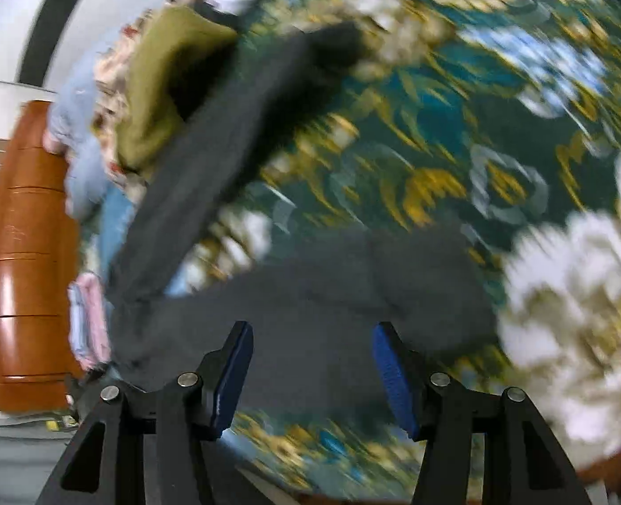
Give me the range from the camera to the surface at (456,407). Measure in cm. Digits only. 6.0
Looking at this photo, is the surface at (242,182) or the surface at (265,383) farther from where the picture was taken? surface at (242,182)
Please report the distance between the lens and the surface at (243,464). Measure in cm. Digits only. 28.7
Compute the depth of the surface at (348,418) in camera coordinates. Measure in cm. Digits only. 21.5
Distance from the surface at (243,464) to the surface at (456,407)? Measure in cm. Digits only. 36.6
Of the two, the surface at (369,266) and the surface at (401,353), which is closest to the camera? surface at (401,353)
